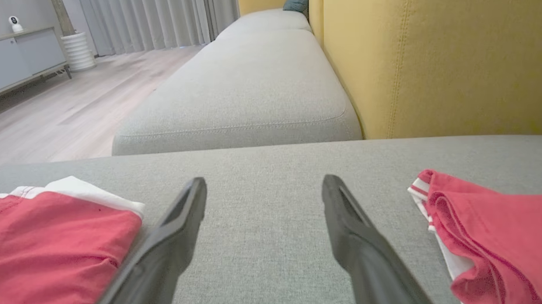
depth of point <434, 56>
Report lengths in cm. 44.9 centimetres.
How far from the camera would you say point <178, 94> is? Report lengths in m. 0.719 metres.
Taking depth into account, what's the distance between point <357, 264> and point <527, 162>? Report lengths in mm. 381 millimetres.
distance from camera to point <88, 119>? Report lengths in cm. 171.7 centimetres.
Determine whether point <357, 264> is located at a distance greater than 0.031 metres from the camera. Yes.
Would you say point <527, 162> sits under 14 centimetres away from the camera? No.
